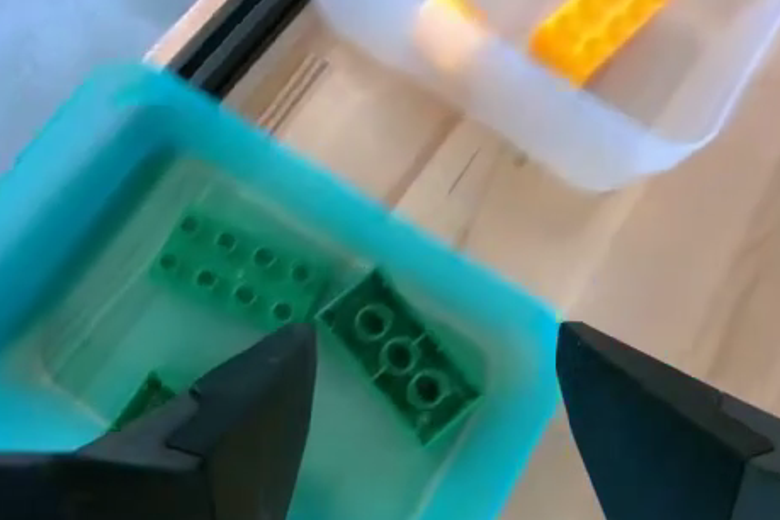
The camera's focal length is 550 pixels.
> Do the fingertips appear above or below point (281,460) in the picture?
above
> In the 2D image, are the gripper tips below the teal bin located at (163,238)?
yes
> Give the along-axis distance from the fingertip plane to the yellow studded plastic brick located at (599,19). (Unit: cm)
17.2
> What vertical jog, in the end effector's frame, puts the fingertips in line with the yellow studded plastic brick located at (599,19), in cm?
up 7.0
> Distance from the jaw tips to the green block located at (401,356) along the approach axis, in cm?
8.9
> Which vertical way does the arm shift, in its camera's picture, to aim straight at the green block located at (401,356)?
down
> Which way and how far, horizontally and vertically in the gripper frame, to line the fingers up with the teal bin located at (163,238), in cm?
left 11.1, down 2.0
